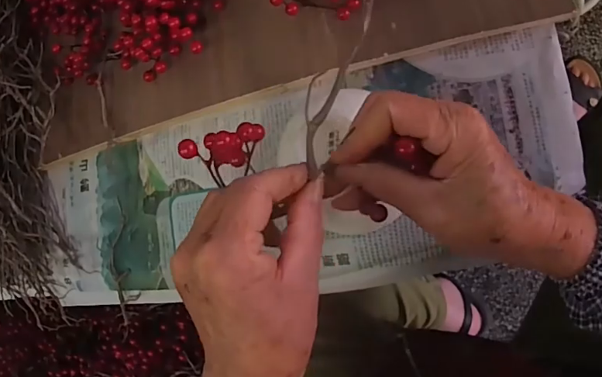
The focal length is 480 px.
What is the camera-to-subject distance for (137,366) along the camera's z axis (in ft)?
1.960

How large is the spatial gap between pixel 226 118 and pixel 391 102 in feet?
0.723

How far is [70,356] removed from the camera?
29.41 inches

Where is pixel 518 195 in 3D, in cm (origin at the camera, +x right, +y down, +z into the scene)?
(11.1, 0.4, 22.8)

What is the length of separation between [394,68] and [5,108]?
0.426m

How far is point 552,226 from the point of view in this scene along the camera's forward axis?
0.767 feet

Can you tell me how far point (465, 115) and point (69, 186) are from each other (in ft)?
1.410

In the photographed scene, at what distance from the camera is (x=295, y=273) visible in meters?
0.232

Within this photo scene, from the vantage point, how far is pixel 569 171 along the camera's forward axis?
0.318 metres

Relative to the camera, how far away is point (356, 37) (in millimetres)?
358

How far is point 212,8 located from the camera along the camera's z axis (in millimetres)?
410

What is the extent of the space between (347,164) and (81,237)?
35.2 cm

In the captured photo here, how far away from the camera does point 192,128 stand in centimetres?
43.5

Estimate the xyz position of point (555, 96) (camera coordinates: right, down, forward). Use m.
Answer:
(0.193, -0.070, 0.322)

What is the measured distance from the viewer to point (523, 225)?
22.8cm

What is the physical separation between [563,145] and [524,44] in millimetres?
87

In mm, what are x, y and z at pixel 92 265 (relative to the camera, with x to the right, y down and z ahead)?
(-222, 82, 468)
